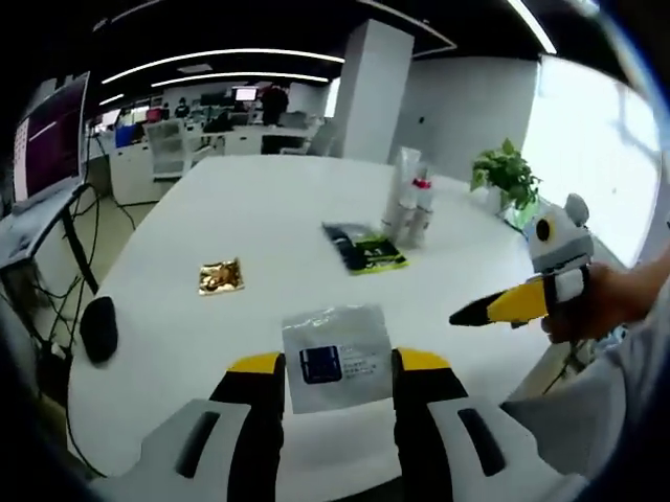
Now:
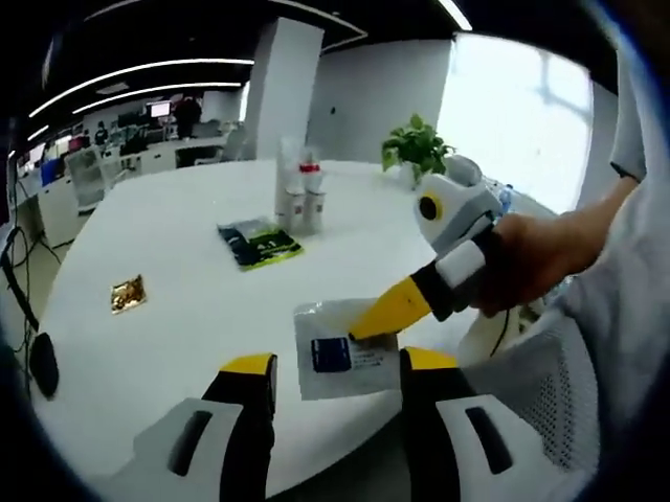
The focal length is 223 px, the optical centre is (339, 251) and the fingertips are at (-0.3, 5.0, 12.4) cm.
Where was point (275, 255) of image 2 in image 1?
[382, 264]
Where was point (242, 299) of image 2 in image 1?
[350, 304]
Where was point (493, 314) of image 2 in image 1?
[559, 341]
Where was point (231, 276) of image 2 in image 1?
[338, 278]
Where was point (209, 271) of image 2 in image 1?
[315, 269]
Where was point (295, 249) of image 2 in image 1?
[401, 261]
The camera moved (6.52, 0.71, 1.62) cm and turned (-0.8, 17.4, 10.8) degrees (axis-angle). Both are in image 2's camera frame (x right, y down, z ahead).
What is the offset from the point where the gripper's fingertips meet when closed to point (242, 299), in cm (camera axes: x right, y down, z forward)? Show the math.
In image 1: (350, 304)
Lens distortion: too large to triangulate
Depth ≈ 25.9 cm
Right of the camera ≈ -12.3 cm
Down from the camera ≈ 6.2 cm
From the fingertips = (right, down, depth) - fingertips = (-12.3, 6.2, 25.9) - (-0.3, 5.0, 12.4) = (-12.0, 1.2, 13.5) cm
If I closed now, would that point be between the fingertips? no
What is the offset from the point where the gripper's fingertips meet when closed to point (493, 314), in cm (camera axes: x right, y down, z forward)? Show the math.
In image 1: (559, 341)
Lens distortion: too large to triangulate
Depth ≈ 16.6 cm
Right of the camera ≈ 14.5 cm
Down from the camera ≈ 5.9 cm
From the fingertips = (right, down, depth) - fingertips = (14.5, 5.9, 16.6) - (-0.3, 5.0, 12.4) = (14.8, 0.9, 4.2) cm
If I closed now, would that point be between the fingertips? no
